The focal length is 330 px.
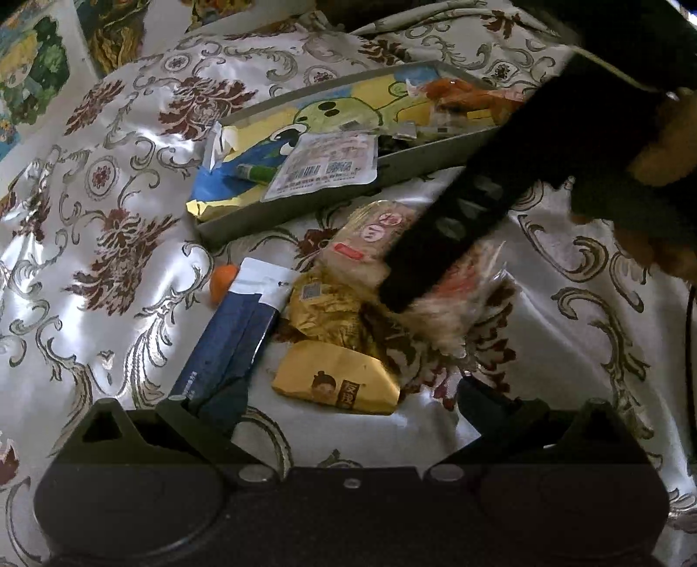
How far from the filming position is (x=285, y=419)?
149mm

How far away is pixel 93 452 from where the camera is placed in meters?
0.053

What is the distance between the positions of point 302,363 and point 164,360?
10.7cm

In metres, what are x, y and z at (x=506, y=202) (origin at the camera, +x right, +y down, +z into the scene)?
(0.049, -0.031, 0.092)

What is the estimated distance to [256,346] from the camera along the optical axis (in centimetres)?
18.0

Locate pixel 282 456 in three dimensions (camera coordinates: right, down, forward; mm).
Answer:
(-32, 72, 136)

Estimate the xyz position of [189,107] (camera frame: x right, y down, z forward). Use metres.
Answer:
(-0.261, -0.309, 0.407)

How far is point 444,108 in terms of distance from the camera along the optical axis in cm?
28.1

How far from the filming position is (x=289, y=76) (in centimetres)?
45.2

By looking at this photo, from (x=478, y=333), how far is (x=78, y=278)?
40.4cm

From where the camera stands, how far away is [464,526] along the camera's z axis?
1.70 inches

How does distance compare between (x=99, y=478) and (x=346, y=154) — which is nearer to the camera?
(x=99, y=478)

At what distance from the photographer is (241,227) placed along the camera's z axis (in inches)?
10.68

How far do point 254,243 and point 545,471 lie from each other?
25.9 cm

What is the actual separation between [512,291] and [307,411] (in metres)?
0.134

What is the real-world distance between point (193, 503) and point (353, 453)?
99 mm

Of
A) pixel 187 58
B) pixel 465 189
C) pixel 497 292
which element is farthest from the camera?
pixel 187 58

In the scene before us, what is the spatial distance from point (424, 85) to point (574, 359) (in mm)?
296

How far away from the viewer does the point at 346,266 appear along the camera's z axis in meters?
0.182

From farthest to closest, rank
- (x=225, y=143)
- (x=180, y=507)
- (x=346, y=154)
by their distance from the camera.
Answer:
1. (x=225, y=143)
2. (x=346, y=154)
3. (x=180, y=507)

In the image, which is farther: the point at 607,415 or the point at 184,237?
the point at 184,237

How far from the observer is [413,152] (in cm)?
25.4
